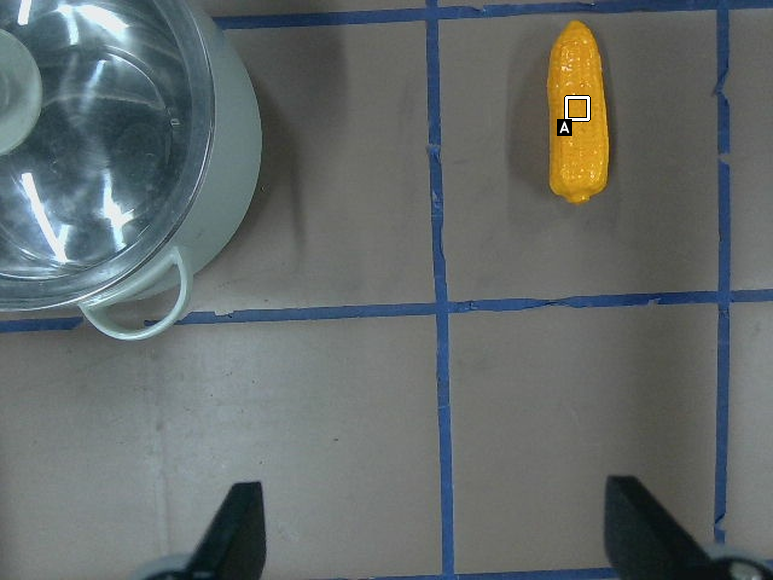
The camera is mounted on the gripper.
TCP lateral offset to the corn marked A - 12.9 cm to the right
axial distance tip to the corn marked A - 27.6 cm
